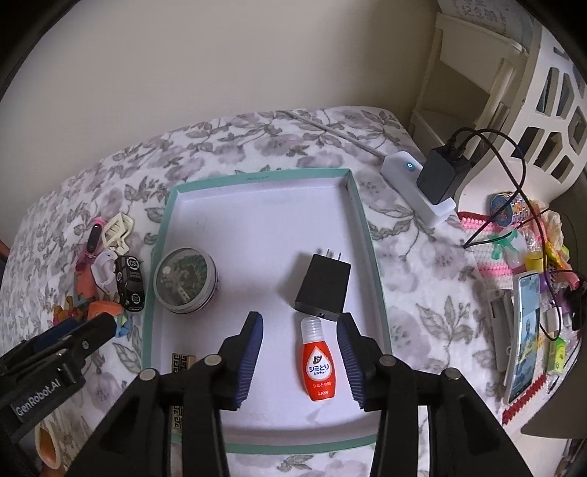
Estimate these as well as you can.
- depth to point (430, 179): 22.2 cm
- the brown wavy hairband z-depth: no brown wavy hairband in this image
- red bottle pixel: (317, 369)
